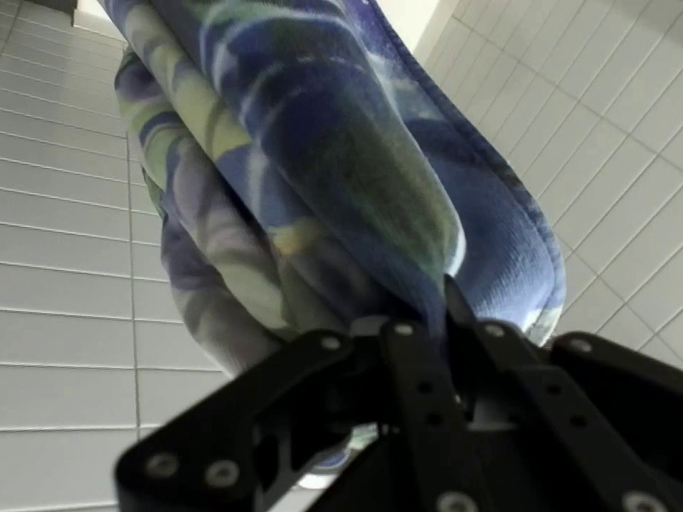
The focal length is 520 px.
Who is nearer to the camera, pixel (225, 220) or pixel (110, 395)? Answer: pixel (225, 220)
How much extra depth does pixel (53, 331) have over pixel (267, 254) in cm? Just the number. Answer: 43.4
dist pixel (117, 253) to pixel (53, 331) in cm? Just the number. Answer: 16.5
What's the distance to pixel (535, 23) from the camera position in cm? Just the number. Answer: 130.6
